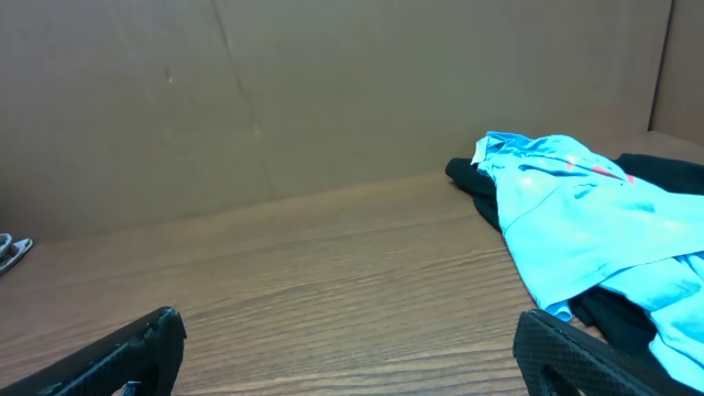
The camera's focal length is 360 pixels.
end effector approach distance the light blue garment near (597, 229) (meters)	0.22
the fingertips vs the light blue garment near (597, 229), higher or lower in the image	lower
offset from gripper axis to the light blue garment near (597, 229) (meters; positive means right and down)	[0.23, 0.10]
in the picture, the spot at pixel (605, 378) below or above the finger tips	below
